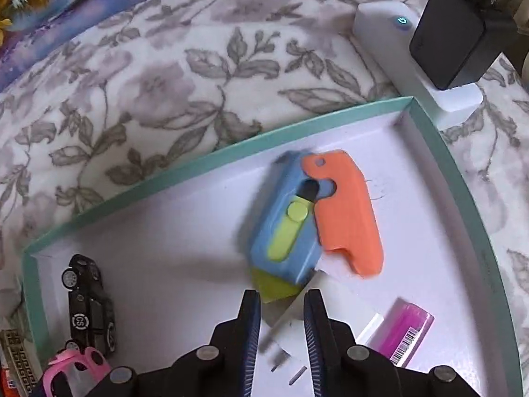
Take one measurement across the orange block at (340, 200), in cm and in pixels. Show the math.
True size ≈ 6.7 cm
Edges: (329, 151), (357, 273)
Size in the image = √((357 − 329)² + (273 − 151)²) = 125 px
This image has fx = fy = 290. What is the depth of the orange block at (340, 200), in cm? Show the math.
Depth = focal length × true size / size in the image = 290 × 6.7 / 125 = 15.5 cm
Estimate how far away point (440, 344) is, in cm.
14.5
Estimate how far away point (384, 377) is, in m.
0.063
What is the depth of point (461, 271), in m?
0.152
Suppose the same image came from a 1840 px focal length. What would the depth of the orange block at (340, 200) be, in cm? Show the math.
Depth = focal length × true size / size in the image = 1840 × 6.7 / 125 = 98.6 cm
